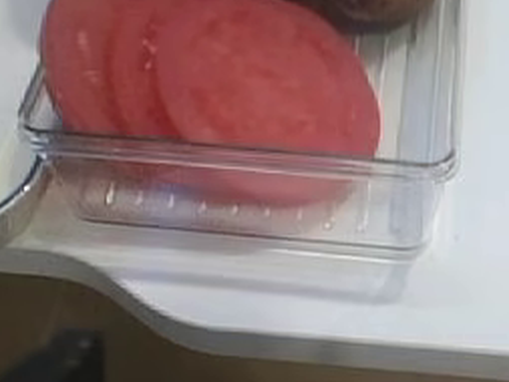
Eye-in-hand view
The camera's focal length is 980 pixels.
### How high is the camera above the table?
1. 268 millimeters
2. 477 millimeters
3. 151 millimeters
1

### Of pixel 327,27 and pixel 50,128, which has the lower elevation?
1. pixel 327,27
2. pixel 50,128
1

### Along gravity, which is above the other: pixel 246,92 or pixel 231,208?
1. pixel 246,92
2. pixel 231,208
1

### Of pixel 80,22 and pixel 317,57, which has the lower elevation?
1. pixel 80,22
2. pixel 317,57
2

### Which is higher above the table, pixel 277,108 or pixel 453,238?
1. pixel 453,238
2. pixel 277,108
2

